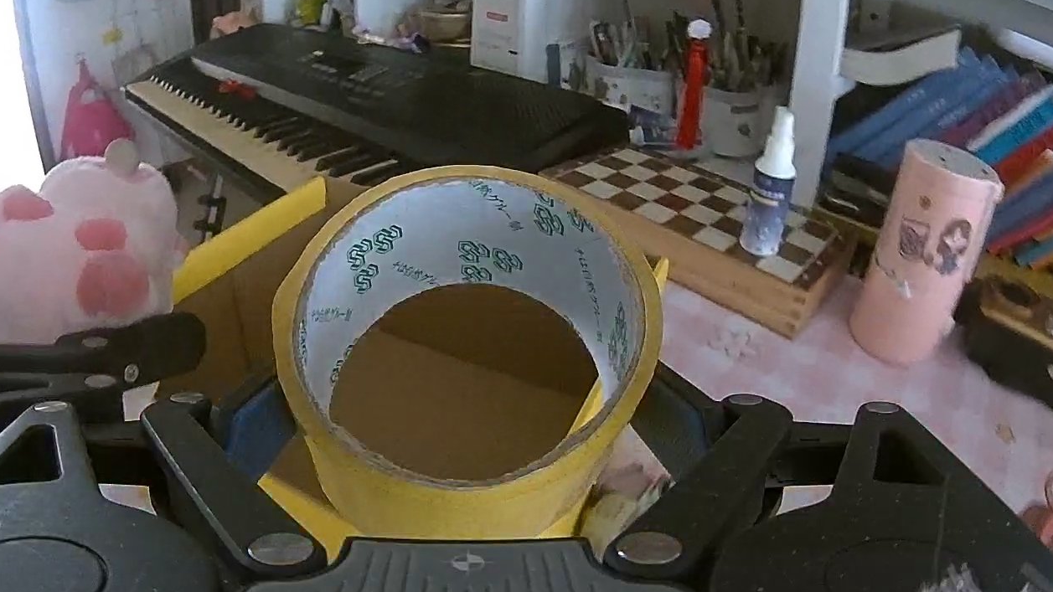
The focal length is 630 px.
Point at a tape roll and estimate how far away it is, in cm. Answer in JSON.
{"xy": [466, 223], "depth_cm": 15.2}
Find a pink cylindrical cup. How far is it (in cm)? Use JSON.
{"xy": [945, 196], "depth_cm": 33.9}
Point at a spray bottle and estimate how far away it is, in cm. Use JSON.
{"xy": [772, 181], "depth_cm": 43.0}
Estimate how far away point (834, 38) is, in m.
0.468
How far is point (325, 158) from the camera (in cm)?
72.2
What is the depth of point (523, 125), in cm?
69.4
